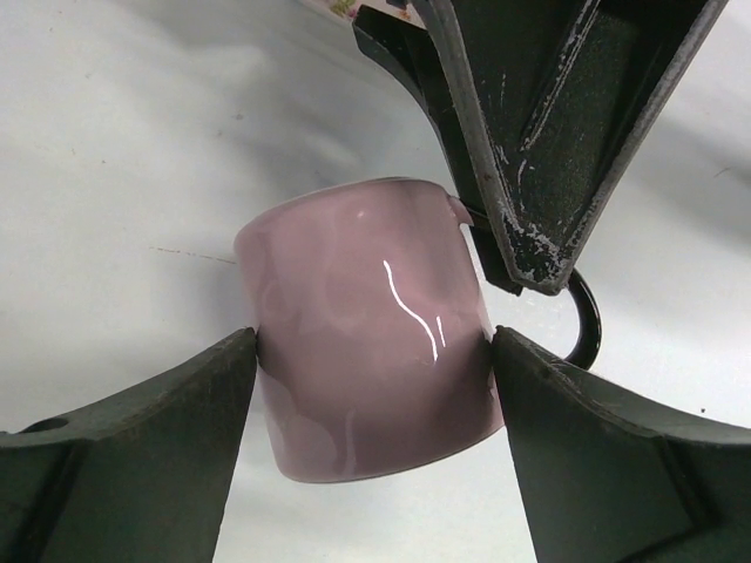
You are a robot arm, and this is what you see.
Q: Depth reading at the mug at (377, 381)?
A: 12.8 cm
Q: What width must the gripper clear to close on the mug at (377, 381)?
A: 7.2 cm
